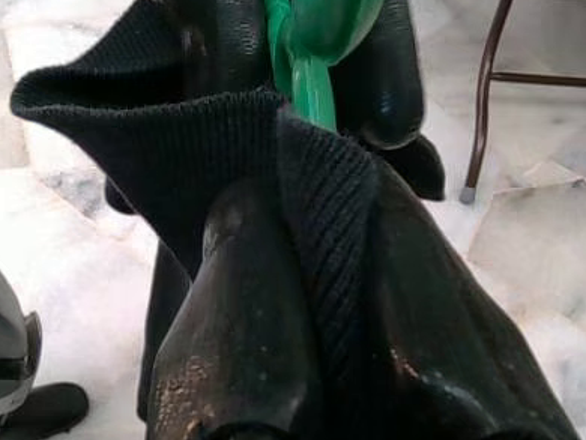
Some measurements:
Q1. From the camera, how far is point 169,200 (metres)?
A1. around 0.103 metres

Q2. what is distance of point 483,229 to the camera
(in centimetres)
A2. around 110.5 centimetres

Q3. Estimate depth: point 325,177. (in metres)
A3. around 0.071 metres

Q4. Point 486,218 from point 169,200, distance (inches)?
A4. around 42.5 inches

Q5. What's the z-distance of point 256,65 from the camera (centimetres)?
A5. around 10.7 centimetres

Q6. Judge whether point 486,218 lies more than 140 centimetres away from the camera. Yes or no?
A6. no

